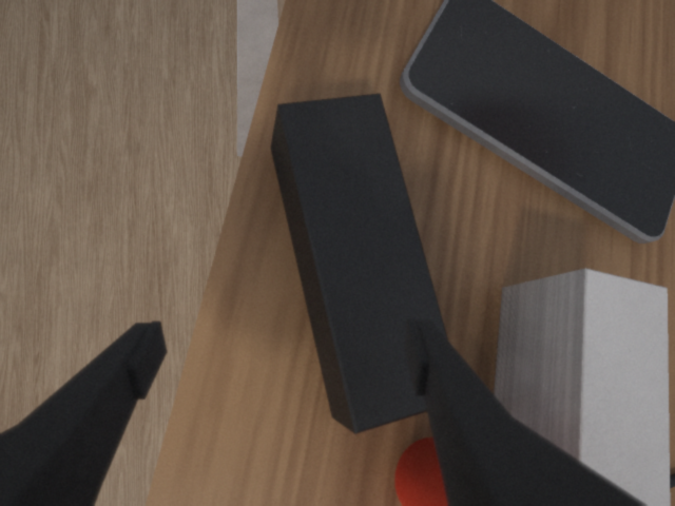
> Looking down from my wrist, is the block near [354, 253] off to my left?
nope
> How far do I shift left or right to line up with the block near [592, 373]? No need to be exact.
4 inches to the right
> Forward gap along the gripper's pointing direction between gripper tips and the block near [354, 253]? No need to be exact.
roughly 2 inches
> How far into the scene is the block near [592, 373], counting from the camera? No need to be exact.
roughly 6 inches
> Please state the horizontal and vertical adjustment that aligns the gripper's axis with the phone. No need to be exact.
5 inches to the right and 1 inch up
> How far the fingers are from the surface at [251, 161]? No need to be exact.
roughly 4 inches
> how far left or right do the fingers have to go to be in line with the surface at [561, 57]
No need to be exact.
5 inches to the right
